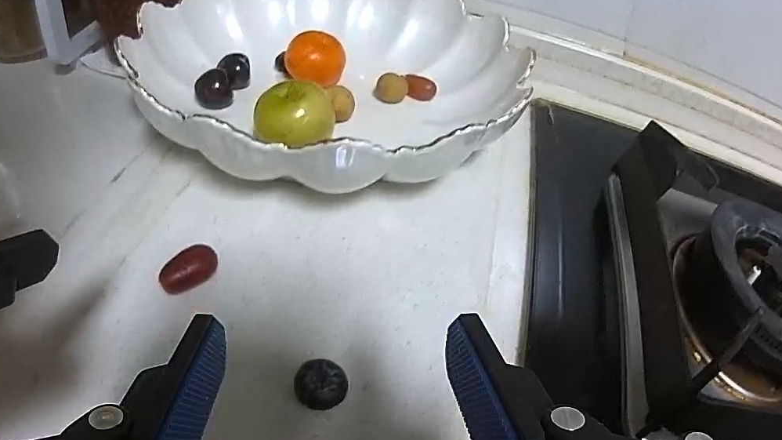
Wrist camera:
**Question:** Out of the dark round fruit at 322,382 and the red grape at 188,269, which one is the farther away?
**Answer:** The red grape

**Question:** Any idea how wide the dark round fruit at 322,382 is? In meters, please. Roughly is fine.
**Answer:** Roughly 0.02 meters

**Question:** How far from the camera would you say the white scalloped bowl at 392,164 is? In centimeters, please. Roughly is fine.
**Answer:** Roughly 23 centimeters

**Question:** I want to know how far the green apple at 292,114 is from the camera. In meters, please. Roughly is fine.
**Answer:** Roughly 0.27 meters

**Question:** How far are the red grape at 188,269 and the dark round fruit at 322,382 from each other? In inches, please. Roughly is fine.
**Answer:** Roughly 3 inches

